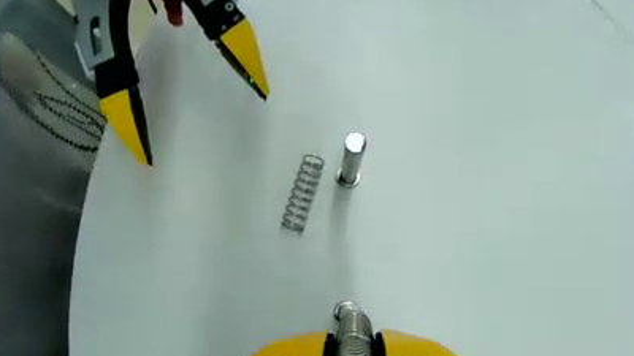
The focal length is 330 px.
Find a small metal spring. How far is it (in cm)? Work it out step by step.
Pixel: (309, 171)
Edges: (290, 230), (315, 155)
Size in the image = sqrt((315 - 290)^2 + (230 - 155)^2) = 79 px
Actual size ≈ 5.6 cm
Distance = focal length * actual size / size in the image = 330 * 5.6 / 79 = 23.4 cm
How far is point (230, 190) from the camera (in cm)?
22.7
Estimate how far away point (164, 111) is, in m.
0.243
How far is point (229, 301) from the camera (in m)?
0.202
